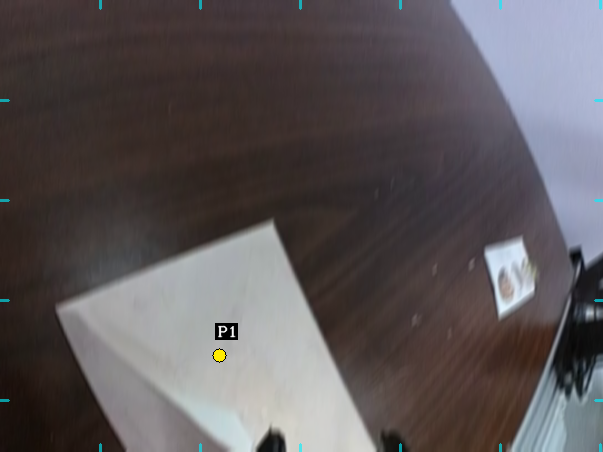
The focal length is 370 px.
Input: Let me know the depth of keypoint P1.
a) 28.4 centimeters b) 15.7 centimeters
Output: b
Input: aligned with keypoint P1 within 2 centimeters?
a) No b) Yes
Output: a
